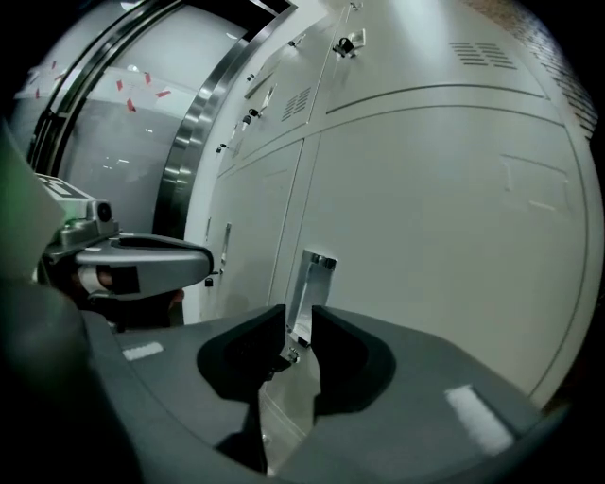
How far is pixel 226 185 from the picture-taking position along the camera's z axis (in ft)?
1.488

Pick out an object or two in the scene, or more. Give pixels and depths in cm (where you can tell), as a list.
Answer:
- locker door [454,246]
- handle [312,274]: 15.3 cm

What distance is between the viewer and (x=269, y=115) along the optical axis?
11.53 inches

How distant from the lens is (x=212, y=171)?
60.5 cm

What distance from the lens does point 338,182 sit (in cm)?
14.1

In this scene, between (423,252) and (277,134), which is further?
(277,134)

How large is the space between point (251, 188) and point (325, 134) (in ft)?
0.634

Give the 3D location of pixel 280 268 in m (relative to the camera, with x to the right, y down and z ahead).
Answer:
(-0.030, 0.042, 0.192)

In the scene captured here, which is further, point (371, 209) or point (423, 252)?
point (371, 209)

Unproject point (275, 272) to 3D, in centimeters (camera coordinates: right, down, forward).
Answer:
(-3.8, 4.9, 19.9)

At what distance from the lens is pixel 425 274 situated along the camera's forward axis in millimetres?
81

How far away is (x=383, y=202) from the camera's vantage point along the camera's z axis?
10.9cm

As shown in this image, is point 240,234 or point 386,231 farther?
point 240,234

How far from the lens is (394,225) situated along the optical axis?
0.331ft

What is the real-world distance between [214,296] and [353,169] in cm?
52.8

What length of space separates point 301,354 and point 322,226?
0.156 metres

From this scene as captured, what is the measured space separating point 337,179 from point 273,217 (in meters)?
0.116

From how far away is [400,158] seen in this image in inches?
3.88
